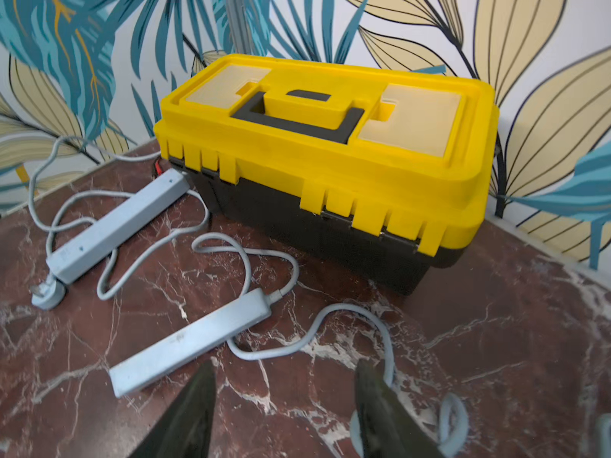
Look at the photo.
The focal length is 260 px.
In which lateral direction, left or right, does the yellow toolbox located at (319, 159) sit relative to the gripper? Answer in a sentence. In the photo, the yellow toolbox located at (319, 159) is found to the right of the gripper.
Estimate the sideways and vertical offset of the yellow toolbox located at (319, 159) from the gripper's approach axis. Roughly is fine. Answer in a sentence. The in-plane displacement from the gripper axis to the yellow toolbox located at (319, 159) amounts to 3 centimeters to the right and 4 centimeters up.
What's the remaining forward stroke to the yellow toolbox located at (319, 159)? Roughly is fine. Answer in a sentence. The along-axis distance from the fingertips to the yellow toolbox located at (319, 159) works out to 16 centimeters.
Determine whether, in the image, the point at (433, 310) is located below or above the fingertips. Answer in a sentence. The point at (433, 310) appears above the fingertips in the image.
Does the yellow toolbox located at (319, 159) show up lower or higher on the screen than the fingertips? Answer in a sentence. The yellow toolbox located at (319, 159) is higher in the image.
